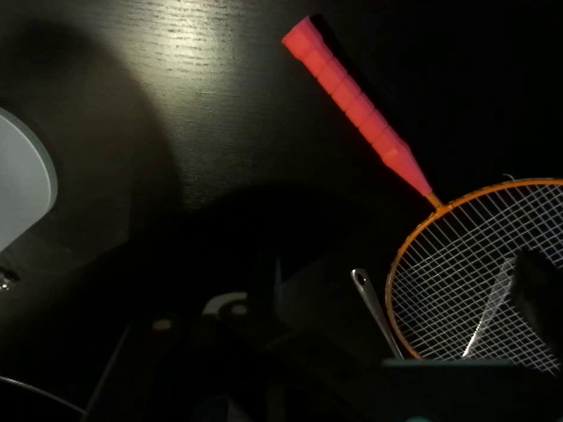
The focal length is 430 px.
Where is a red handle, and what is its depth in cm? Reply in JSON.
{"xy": [304, 43], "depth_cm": 38.7}
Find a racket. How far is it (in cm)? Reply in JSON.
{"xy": [557, 216], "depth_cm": 44.2}
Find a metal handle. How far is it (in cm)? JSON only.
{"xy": [360, 277], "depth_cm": 52.5}
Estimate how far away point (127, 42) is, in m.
0.436
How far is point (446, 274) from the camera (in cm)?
49.6
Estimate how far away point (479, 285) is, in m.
0.496
